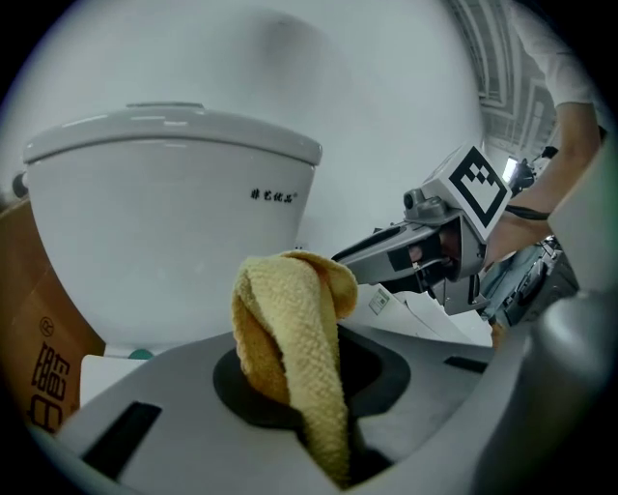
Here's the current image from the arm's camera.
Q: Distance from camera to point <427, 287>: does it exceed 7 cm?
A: yes
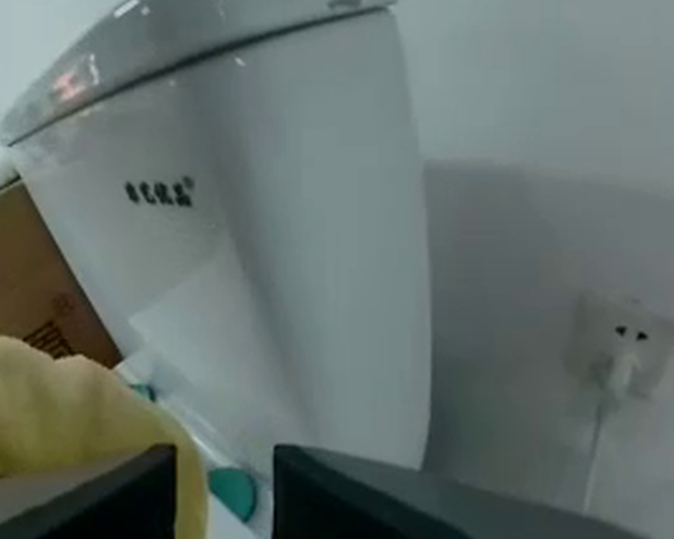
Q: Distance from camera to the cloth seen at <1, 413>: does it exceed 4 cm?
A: yes
